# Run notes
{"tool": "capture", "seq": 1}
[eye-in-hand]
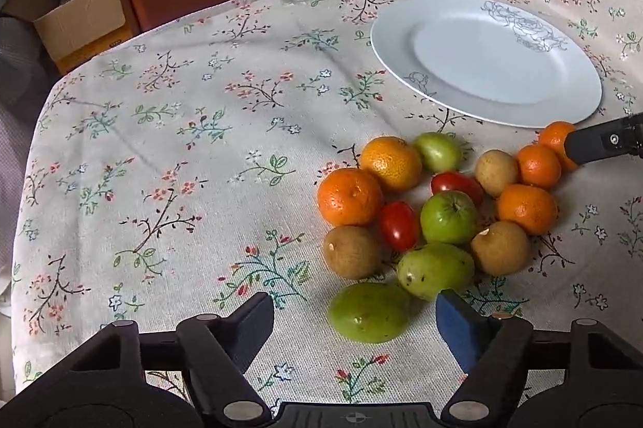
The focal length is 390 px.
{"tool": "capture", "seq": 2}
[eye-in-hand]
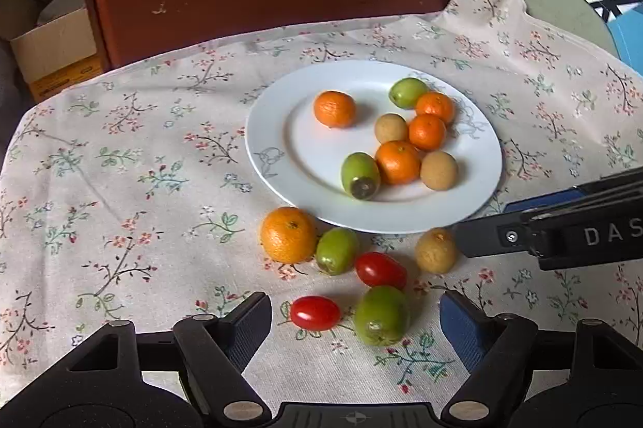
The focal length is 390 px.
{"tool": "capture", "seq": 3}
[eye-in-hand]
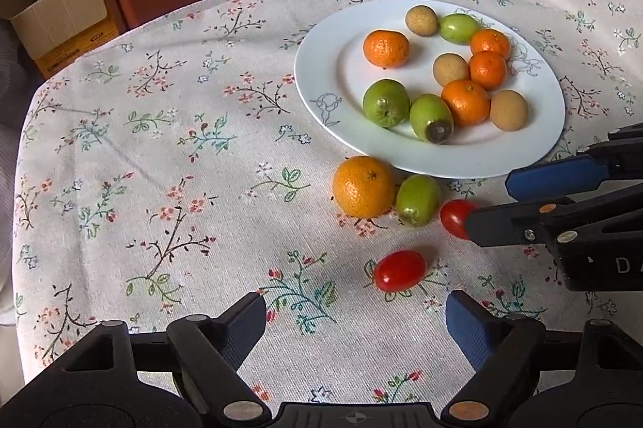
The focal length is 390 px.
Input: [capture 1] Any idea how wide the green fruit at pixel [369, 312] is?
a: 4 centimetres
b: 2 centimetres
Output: a
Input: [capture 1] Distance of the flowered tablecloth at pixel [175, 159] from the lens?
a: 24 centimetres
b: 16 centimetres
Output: a
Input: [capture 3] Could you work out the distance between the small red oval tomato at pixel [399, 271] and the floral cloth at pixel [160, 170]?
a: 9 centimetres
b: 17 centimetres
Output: b
